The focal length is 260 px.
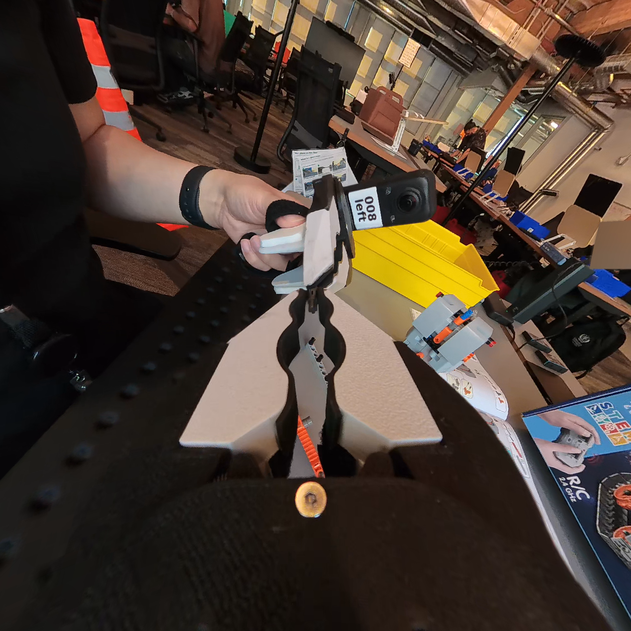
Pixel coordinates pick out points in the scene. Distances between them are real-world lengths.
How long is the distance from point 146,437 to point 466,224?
13.893 feet

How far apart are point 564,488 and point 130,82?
272.1 cm

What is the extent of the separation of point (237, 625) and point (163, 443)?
3.9 centimetres

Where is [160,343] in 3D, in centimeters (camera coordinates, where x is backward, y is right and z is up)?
(-22.1, -12.9, -2.3)

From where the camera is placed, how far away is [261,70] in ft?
12.229

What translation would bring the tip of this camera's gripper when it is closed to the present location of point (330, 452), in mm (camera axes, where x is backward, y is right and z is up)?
(-84, 15, -136)

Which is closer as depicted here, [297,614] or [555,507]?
[297,614]

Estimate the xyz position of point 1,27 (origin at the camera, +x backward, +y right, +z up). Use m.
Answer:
(-0.145, -0.172, 0.158)

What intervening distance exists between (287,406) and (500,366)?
540 mm

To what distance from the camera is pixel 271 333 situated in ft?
0.330

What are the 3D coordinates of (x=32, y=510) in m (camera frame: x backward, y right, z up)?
(-0.131, -0.140, -0.097)

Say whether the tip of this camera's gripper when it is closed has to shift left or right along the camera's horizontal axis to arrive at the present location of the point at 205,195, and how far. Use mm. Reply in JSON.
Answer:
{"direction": "left", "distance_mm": 111}

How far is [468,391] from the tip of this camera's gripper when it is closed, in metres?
0.325

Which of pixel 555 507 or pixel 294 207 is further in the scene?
pixel 555 507

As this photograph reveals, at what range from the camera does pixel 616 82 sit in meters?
4.391

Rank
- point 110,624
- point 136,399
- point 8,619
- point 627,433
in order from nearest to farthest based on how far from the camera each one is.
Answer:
point 110,624
point 8,619
point 136,399
point 627,433

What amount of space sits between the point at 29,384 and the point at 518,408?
0.568m

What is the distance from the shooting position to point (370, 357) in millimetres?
90

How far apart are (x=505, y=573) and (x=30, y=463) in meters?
0.213

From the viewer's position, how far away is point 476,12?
450.6 centimetres

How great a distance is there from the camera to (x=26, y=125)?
0.536 ft

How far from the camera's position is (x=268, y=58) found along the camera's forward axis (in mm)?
3702

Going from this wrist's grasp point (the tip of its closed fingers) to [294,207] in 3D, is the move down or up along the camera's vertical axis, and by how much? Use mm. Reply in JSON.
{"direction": "up", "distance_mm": 72}

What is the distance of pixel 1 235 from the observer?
16.0cm

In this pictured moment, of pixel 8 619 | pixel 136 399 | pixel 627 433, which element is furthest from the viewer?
pixel 627 433

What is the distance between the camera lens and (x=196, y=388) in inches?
3.07

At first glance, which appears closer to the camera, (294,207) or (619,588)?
(294,207)
